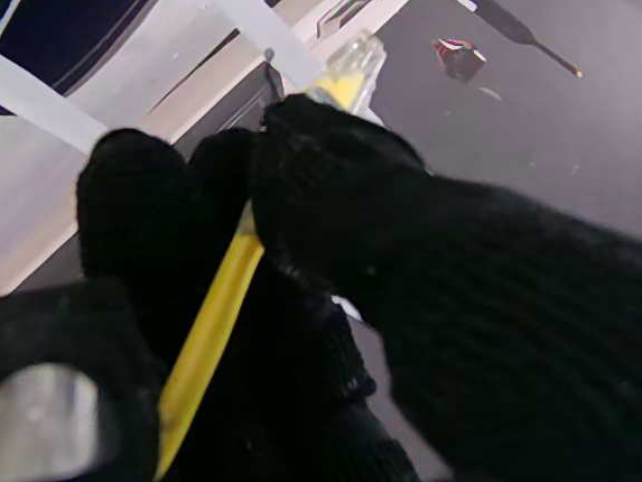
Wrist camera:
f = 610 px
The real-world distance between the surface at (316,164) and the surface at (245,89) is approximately 21.9 in.
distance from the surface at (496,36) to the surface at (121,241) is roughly 30.8 in
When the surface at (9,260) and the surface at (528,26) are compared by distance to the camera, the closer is the surface at (9,260).
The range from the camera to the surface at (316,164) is 2.9 in.
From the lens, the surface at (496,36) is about 31.0 in away.
